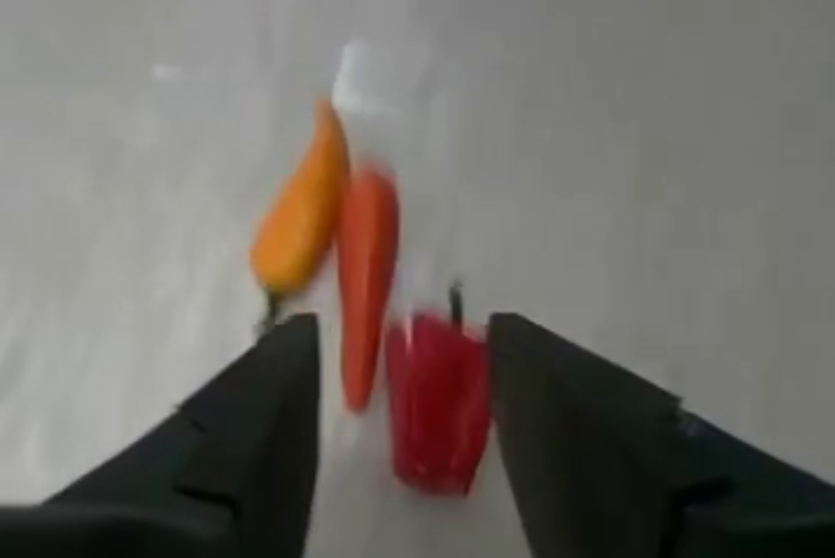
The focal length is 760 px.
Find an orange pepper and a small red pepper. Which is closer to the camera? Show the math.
Orange pepper: at (367, 276), depth ~ 17.8 cm
Small red pepper: at (437, 400), depth ~ 15.8 cm
Compare the depths: 15.8 < 17.8
Closer to the camera: small red pepper
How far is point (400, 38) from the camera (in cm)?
21.2
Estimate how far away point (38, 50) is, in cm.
21.5
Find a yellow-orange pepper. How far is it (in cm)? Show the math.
Location: (302, 211)
Endpoints: (269, 292), (343, 131)
Span in the image = sqrt((343 - 269)**2 + (292 - 131)**2) = 177 px
Physical span ~ 4.6 cm
Depth = focal length * physical span / span in the image = 760 * 4.6 / 177 = 19.8 cm
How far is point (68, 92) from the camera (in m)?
0.21
